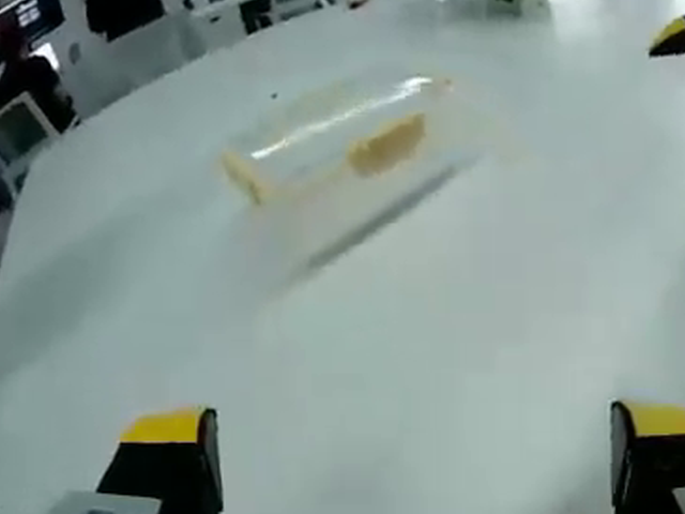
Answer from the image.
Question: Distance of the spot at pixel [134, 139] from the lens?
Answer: 607 millimeters

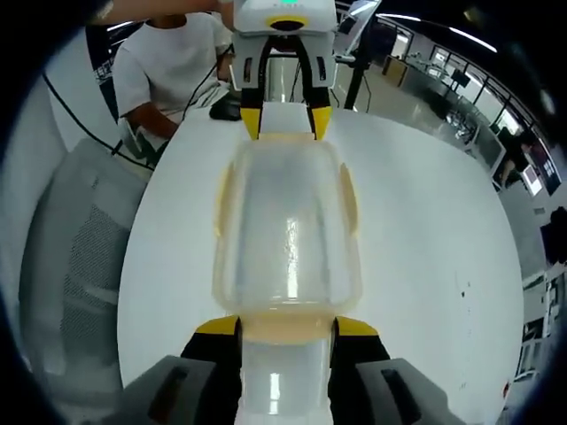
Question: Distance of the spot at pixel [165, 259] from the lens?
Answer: 219 millimeters

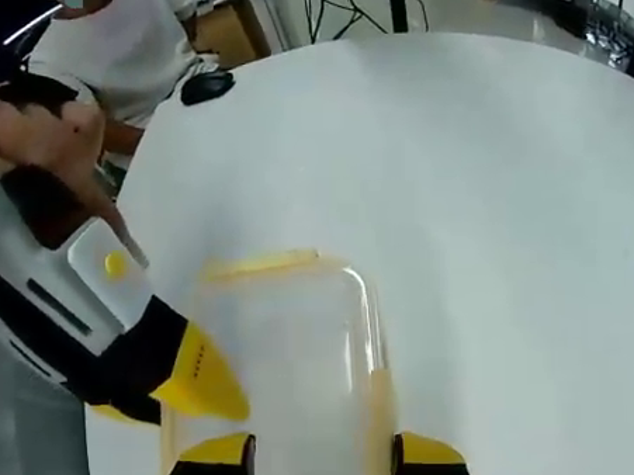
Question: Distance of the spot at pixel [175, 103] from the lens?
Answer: 457 millimeters

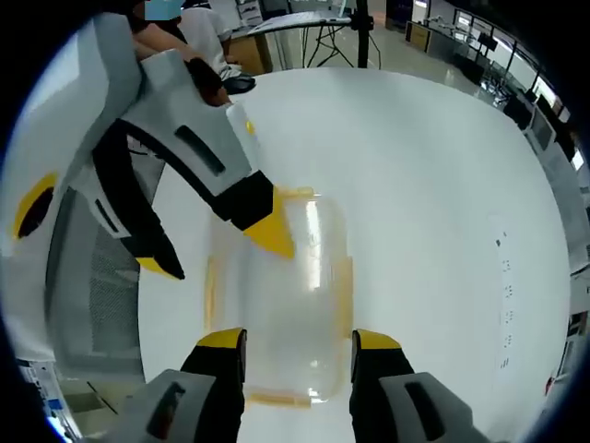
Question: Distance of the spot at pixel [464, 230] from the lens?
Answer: 198 millimeters

